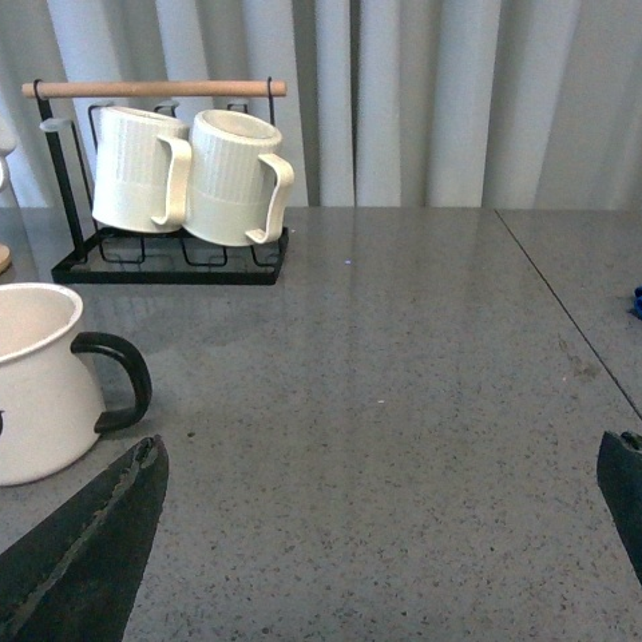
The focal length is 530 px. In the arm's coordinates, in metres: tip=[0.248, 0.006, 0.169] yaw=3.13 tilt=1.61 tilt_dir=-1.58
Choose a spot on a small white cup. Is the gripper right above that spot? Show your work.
Small white cup: pixel (145, 153)
Going straight down, the gripper lands: below the picture
Error right in the picture ~ -0.150 m
Error up in the picture ~ 0.356 m
Picture right, in the arm's axes = (cos(yaw), sin(yaw)) = (cos(3.13), sin(3.13)) = (-1.000, 0.012)
Picture up, in the arm's axes = (-sin(yaw), cos(yaw)) = (-0.012, -1.000)
Move = error right * picture right + error up * picture up = -0.150 * (-1.000, 0.012) + 0.356 * (-0.012, -1.000) = (0.146, -0.358) m
New position = tip + move = (0.248, 0.006) + (0.146, -0.358) = (0.394, -0.352) m
Distance to move = sqrt(0.146**2 + (-0.358)**2) = 0.387 m
Lined up (within 0.02 m)? 0.387 >= 0.02, so no
